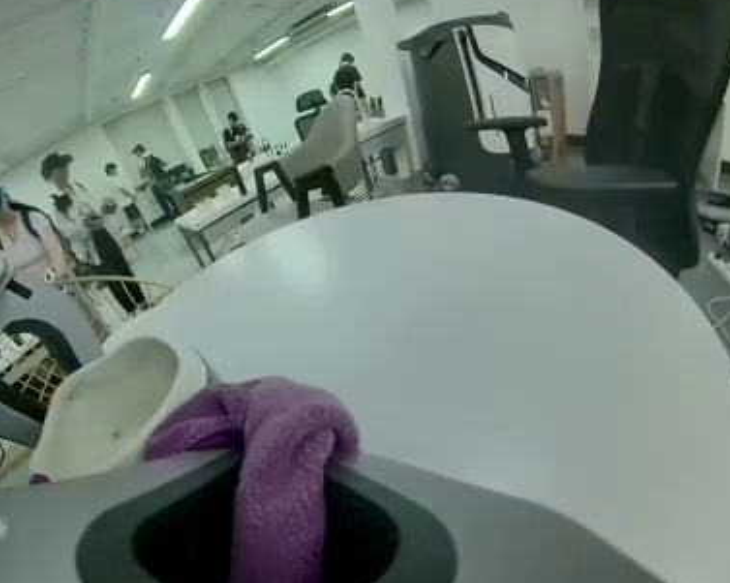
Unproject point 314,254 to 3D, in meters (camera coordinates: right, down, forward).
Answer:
(-0.053, -0.040, 0.314)

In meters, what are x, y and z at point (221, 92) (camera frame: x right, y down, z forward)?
(-2.110, -3.312, 3.854)

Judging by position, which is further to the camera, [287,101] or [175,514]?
[287,101]

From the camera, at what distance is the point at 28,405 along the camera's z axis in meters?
0.089

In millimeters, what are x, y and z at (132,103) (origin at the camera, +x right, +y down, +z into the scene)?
(-3581, -3247, 3357)

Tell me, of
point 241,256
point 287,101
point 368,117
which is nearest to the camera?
point 241,256

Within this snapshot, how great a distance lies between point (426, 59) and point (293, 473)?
2.294 meters

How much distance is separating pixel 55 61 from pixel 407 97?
3652 mm

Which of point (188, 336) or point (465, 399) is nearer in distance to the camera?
point (465, 399)

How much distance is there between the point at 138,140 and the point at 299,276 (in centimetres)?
540.4

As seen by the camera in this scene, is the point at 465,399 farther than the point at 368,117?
No

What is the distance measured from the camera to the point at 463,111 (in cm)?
180.7

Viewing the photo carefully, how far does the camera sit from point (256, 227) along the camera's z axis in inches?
44.61

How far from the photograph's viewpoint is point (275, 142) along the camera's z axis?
433.1cm

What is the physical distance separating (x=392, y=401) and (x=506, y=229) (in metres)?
0.194

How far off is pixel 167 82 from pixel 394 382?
18.907 feet

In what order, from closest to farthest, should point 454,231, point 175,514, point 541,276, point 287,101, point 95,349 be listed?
point 175,514
point 95,349
point 541,276
point 454,231
point 287,101

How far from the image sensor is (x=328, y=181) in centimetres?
87.9

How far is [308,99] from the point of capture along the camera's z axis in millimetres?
2781

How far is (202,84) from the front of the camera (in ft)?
12.186

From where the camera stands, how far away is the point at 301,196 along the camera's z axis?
85.9 cm

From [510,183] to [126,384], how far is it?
1118mm

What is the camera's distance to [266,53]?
3.735 meters
